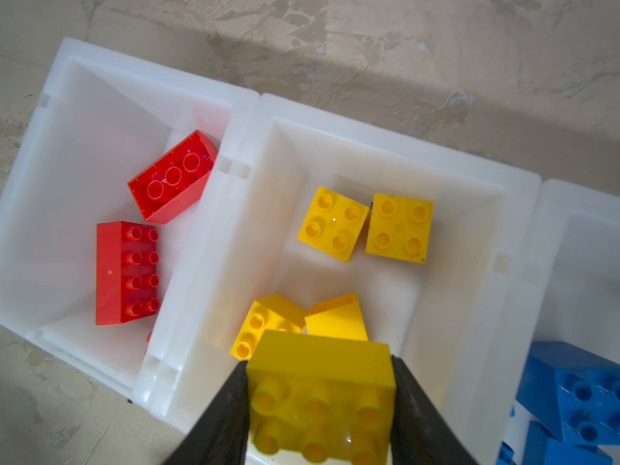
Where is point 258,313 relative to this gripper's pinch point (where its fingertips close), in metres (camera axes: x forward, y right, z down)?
(0.052, -0.031, -0.007)

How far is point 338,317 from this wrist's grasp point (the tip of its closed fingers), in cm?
5.6

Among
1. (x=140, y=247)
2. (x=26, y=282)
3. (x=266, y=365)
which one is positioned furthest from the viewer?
(x=140, y=247)

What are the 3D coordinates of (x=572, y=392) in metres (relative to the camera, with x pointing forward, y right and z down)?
(0.117, 0.122, 0.069)

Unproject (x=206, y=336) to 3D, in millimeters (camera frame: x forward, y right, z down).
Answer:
(128, -49, 47)

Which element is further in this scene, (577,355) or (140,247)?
(140,247)

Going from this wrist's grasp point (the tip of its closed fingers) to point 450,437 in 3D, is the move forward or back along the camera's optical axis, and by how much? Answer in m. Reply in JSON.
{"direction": "back", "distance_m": 0.034}

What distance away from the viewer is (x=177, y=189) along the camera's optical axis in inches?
7.81

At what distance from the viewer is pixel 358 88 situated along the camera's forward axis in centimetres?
19.5

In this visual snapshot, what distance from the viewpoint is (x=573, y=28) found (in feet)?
0.56

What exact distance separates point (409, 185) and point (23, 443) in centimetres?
34.9

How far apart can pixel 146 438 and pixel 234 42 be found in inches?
11.83

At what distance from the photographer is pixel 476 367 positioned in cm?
9.6

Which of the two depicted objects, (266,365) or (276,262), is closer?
(266,365)

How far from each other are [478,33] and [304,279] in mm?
208

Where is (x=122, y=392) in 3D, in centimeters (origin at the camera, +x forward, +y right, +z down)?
(16.9, -11.7, 9.3)

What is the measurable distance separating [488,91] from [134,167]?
26.2 centimetres

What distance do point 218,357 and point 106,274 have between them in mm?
103

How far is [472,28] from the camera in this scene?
183mm

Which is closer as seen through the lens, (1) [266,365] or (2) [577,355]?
(1) [266,365]

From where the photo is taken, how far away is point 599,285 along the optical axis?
152 millimetres

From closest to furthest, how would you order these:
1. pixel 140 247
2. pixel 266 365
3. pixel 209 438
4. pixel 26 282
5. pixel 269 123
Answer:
pixel 209 438 < pixel 266 365 < pixel 269 123 < pixel 26 282 < pixel 140 247

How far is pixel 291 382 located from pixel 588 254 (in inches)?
6.09

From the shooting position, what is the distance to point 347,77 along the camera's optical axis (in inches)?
7.78

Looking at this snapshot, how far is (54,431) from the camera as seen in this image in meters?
0.22

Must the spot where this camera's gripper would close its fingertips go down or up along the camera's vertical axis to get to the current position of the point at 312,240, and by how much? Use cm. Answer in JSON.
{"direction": "up", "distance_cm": 4.5}

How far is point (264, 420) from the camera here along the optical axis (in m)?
0.09
